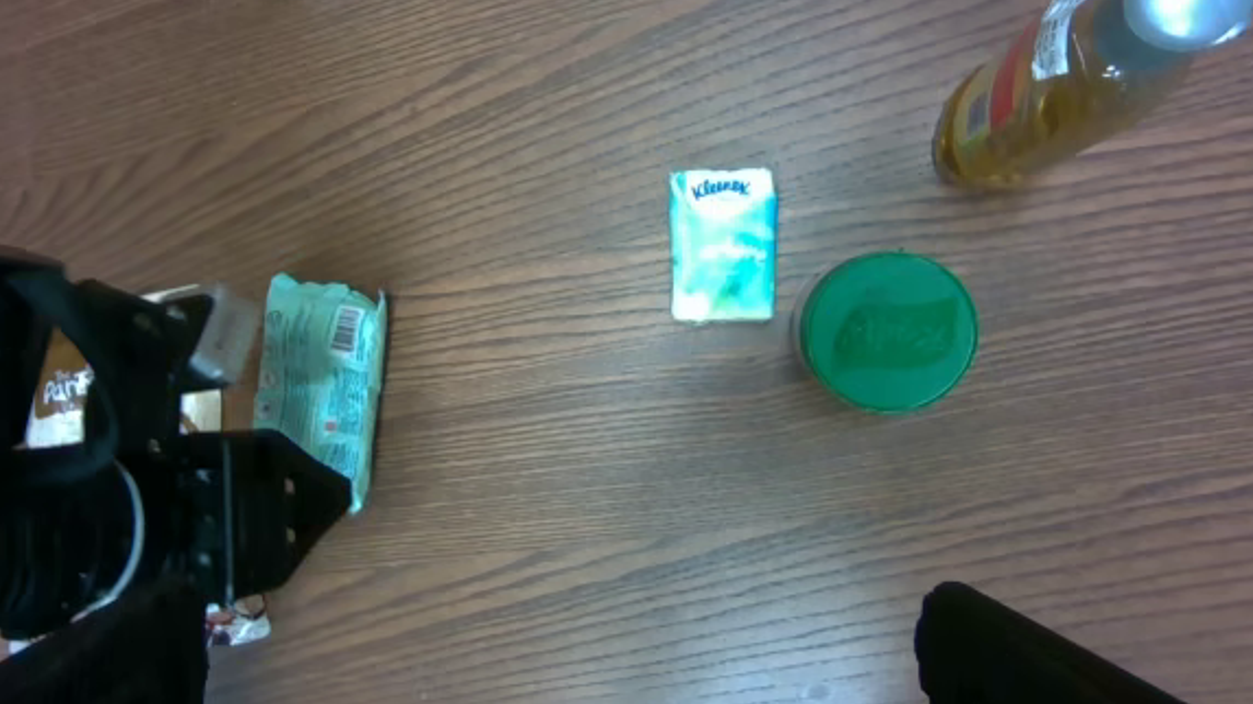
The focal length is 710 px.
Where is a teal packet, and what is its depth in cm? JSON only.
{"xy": [724, 206], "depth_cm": 34.9}
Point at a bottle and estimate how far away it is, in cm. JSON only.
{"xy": [1094, 64], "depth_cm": 21.4}
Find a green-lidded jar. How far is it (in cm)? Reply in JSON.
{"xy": [884, 322], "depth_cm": 28.3}
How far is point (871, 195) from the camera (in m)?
0.359
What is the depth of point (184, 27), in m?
0.440
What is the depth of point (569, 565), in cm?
40.7
